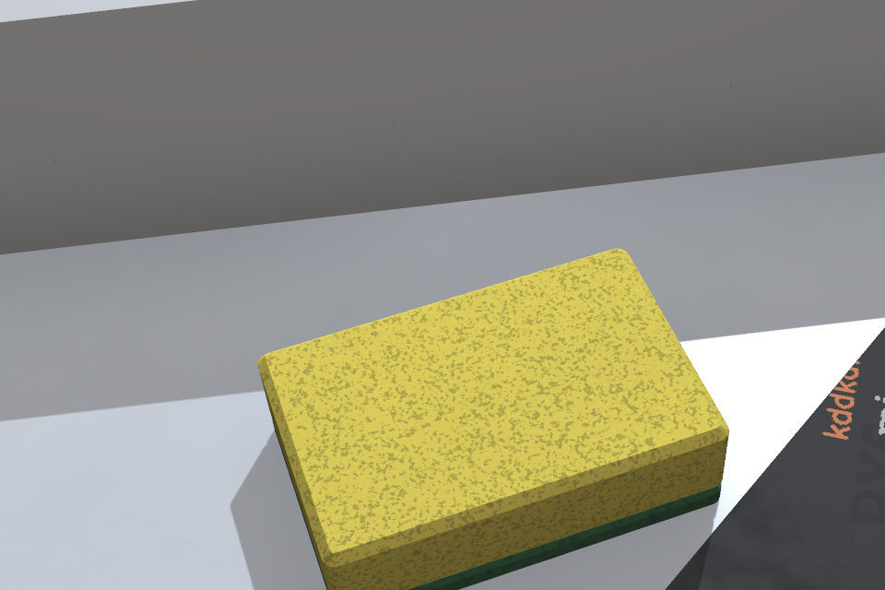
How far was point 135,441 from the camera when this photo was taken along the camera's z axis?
0.349 m

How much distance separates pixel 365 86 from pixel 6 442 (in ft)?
0.396

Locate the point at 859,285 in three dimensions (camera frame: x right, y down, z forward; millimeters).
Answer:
(103, -2, 366)

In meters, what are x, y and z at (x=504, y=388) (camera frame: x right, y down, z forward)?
(0.013, 0.020, 0.318)

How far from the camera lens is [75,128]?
36.1 centimetres

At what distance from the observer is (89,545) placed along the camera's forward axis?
1.088ft

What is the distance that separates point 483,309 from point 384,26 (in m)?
0.071

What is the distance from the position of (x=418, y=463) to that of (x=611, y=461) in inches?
1.56

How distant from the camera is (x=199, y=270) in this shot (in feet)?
1.257

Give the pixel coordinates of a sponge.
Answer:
(494, 429)

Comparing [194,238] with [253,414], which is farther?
[194,238]

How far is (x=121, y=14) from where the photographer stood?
33.6 centimetres

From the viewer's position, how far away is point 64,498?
340 mm

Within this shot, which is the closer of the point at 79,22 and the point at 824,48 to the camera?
the point at 79,22

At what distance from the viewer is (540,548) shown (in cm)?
31.7

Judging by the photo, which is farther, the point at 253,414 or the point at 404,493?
the point at 253,414

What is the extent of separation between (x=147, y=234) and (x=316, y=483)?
0.114 metres

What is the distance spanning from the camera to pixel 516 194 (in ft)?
1.289
